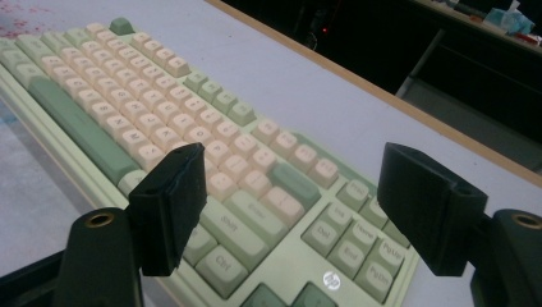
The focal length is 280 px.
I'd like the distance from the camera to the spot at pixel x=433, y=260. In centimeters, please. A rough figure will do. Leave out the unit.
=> 7
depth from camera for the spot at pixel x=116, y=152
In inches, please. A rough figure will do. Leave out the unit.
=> 7
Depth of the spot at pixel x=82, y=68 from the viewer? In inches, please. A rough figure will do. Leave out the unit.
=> 9
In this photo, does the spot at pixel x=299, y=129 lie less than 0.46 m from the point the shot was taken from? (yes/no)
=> yes
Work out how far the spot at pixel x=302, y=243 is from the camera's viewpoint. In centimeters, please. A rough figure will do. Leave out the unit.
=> 17
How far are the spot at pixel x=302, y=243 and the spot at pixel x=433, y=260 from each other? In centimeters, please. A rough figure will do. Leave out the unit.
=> 10
